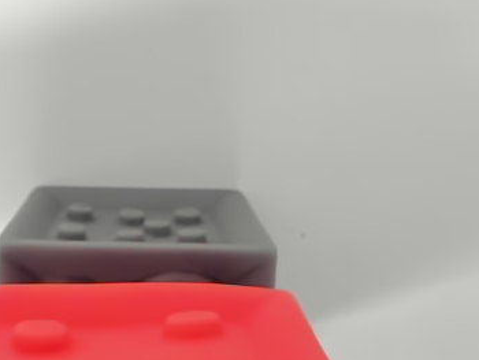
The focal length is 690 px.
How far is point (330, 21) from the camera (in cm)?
16.6
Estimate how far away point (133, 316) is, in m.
0.097
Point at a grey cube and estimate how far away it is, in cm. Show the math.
Pixel: (70, 233)
Endpoints: (2, 234), (270, 238)
Apparent span = sqrt((270 - 2)**2 + (238 - 234)**2) = 268 px
Real span ~ 5.3 cm
Distance from the camera = focal length * real span / apparent span = 690 * 5.3 / 268 = 13.6 cm
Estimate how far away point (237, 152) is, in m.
0.176
